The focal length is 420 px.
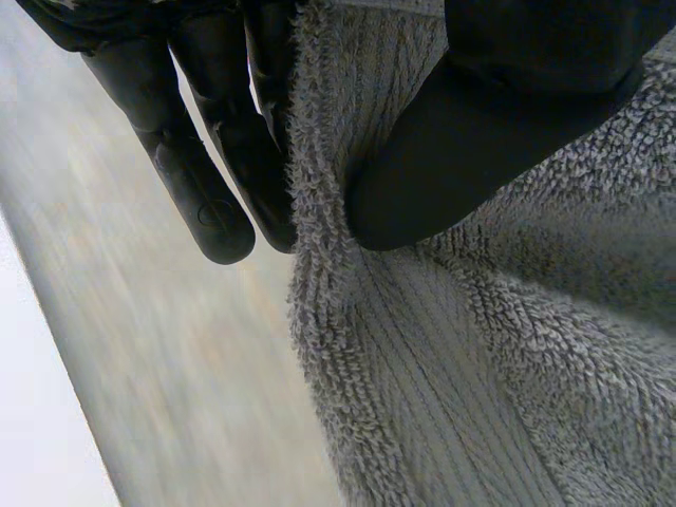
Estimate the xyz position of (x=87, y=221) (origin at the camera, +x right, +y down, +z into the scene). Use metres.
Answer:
(-0.356, -0.051, 0.582)

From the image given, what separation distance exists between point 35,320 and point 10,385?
0.294 ft

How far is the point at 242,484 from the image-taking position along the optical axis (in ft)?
1.72

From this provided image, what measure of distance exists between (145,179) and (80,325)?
221 millimetres

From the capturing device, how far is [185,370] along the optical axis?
0.55 m

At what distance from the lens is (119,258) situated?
573mm

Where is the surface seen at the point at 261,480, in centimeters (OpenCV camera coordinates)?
(-9.9, 28.5, 52.6)

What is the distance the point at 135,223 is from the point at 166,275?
8.7cm

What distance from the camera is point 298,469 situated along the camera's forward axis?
1.735 ft

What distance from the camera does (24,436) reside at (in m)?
0.55

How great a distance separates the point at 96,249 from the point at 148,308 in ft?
0.38

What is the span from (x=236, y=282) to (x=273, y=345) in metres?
0.10

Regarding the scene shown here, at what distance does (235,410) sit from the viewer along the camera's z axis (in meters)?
0.54

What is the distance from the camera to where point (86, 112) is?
60.0 centimetres

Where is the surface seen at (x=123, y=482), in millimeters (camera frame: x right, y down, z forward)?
(-284, 296, 539)

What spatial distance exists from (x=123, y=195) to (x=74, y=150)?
103mm

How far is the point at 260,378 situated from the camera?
1.788 ft

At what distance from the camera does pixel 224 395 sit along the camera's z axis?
1.778 feet
